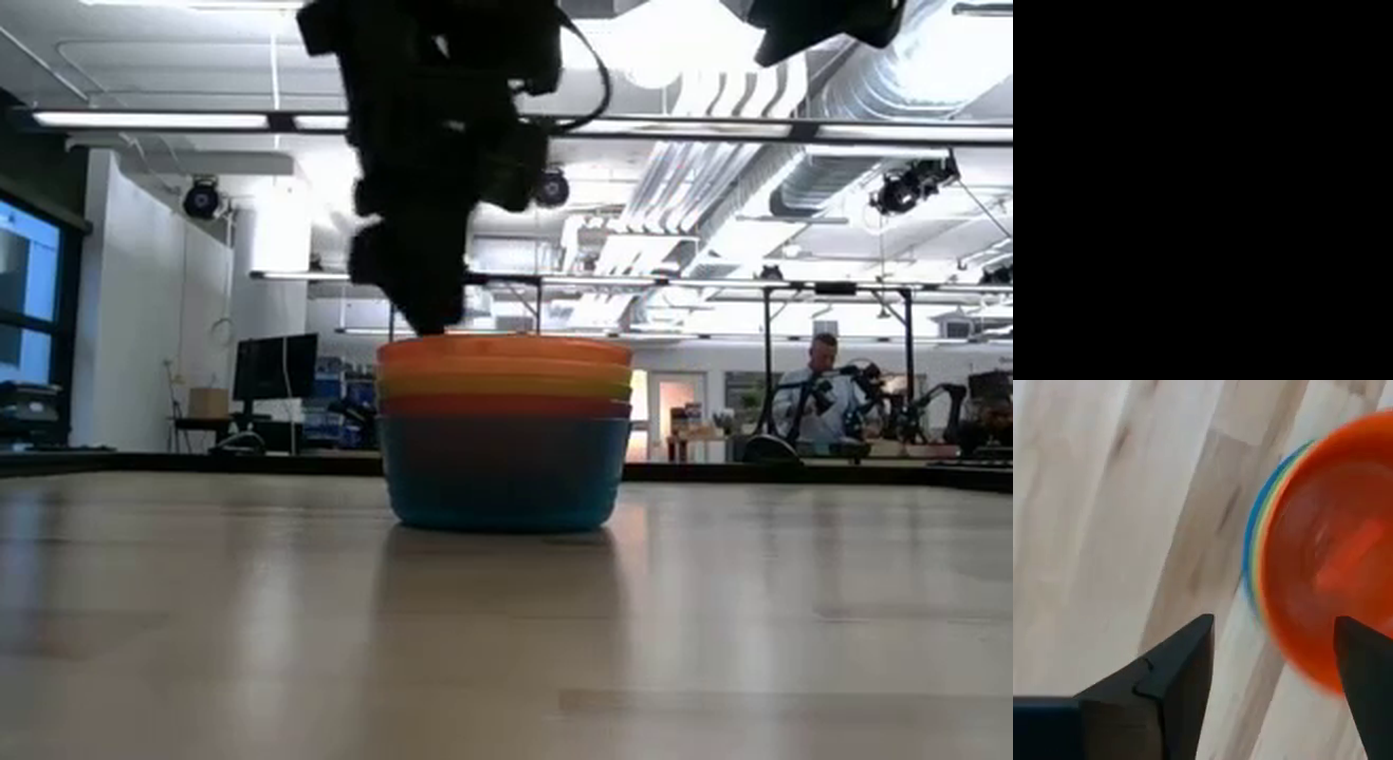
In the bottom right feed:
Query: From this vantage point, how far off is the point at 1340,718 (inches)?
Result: 8.6 in
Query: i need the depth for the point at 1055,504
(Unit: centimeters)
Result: 18.8 cm
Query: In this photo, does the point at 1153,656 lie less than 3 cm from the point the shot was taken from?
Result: No
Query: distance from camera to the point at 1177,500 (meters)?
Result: 0.192 m
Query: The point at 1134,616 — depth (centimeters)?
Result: 19.9 cm
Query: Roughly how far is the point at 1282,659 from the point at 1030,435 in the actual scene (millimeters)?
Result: 184 mm
